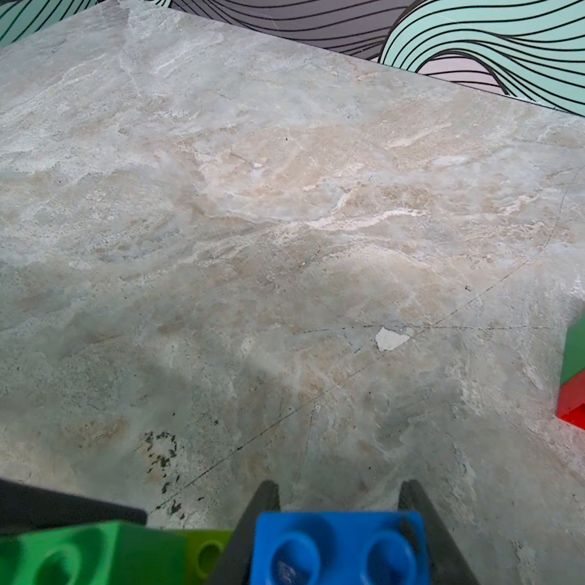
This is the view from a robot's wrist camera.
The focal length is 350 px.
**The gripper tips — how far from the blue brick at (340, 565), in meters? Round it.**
0.04 meters

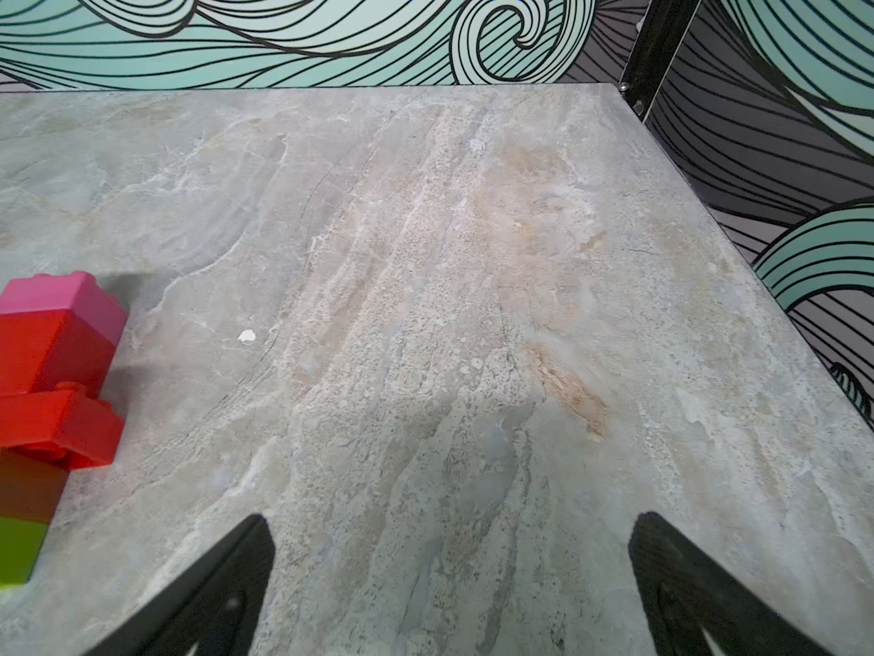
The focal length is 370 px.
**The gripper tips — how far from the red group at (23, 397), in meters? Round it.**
0.17 meters

